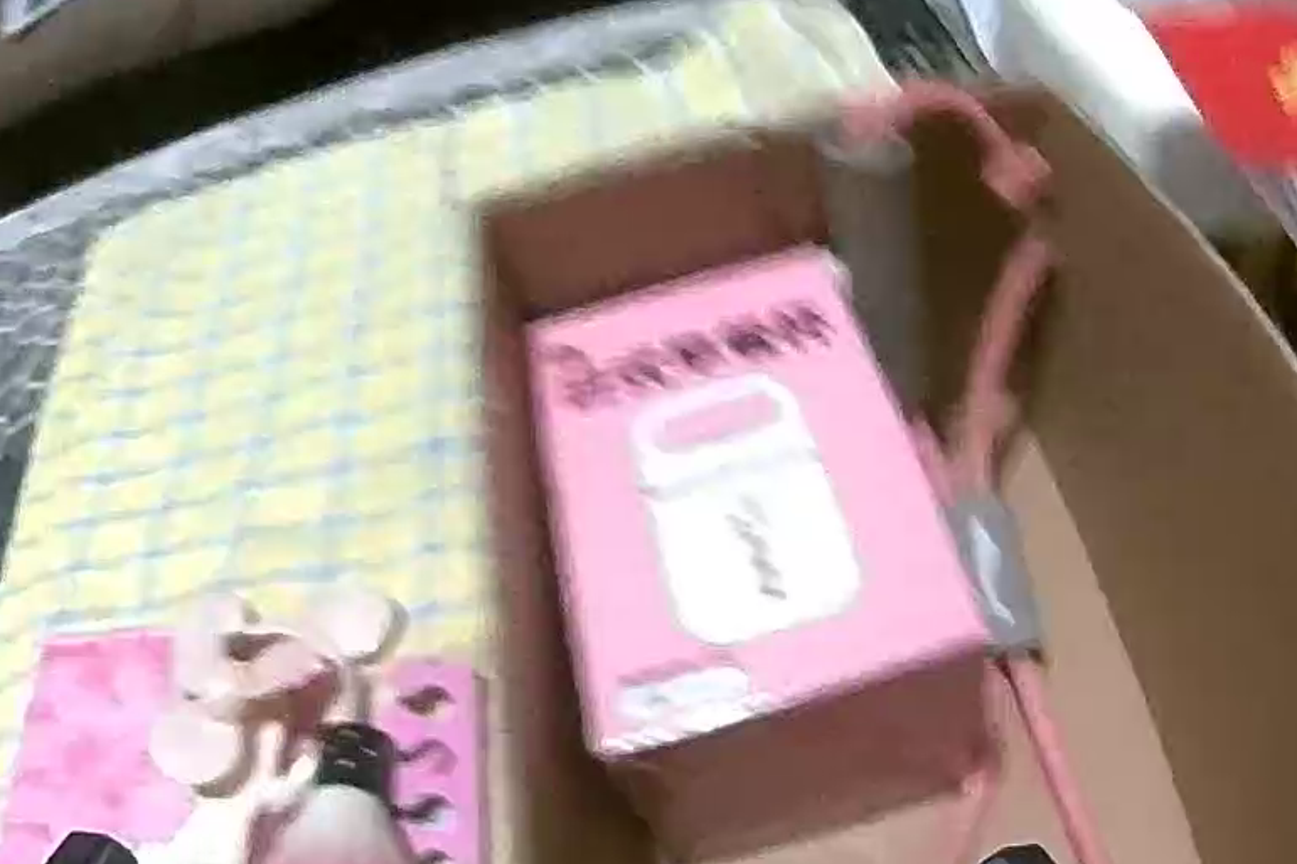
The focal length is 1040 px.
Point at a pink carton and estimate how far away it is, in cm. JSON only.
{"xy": [780, 634], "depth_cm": 24.7}
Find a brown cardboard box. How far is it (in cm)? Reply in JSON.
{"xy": [1267, 733], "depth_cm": 23.0}
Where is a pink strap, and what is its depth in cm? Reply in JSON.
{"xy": [1014, 688], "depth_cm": 32.1}
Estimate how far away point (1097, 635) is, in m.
0.328
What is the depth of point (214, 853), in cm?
34.8
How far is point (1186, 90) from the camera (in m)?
0.228
